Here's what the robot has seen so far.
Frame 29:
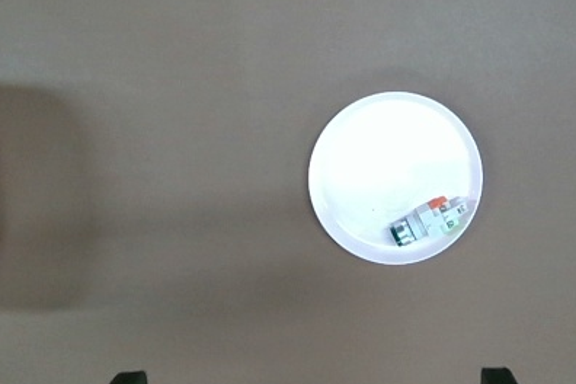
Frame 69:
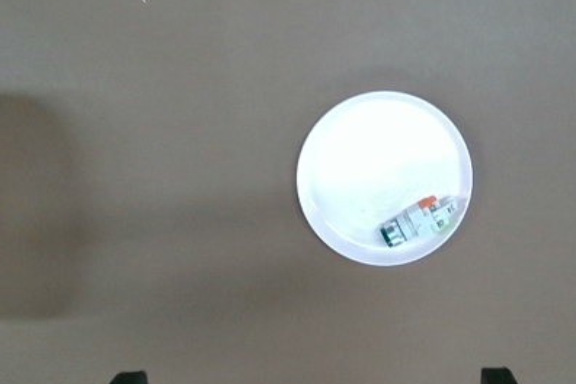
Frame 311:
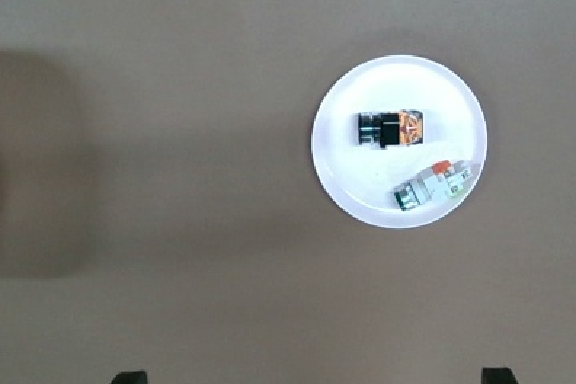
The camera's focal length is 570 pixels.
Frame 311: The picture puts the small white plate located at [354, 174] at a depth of 615 mm.
